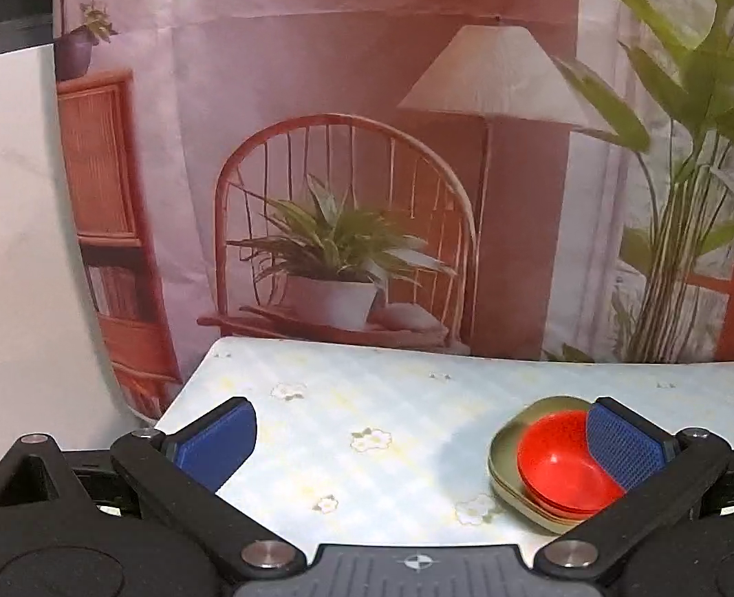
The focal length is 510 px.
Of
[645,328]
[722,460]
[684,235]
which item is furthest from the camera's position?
[645,328]

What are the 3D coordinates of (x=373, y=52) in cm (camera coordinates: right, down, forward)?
(0.4, -32.4, 62.7)

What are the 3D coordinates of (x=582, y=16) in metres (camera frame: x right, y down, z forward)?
(0.264, -0.356, 0.535)

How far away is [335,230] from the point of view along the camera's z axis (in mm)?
764

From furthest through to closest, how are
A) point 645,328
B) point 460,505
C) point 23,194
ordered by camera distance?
point 23,194, point 645,328, point 460,505

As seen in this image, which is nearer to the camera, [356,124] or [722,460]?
[722,460]

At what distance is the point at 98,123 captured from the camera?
76.7 cm

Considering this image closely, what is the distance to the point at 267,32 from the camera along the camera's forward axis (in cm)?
64.6

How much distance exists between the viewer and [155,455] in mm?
90

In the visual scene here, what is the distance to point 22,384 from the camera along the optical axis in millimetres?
977

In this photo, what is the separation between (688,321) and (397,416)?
468mm

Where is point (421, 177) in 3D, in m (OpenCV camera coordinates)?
(0.073, -0.167, 0.693)

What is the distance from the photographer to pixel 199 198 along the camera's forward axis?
79.2 cm

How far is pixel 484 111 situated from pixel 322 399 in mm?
424

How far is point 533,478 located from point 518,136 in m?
0.431

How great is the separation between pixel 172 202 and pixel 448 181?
1.490 feet

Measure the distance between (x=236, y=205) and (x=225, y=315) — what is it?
0.685 feet

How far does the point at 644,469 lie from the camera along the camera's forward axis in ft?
0.320

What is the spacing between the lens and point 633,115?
0.575m

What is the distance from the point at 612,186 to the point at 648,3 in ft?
0.845

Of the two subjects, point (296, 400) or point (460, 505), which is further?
point (296, 400)

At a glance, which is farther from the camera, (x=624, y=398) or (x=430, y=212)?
(x=430, y=212)

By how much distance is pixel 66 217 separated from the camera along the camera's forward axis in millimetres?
989
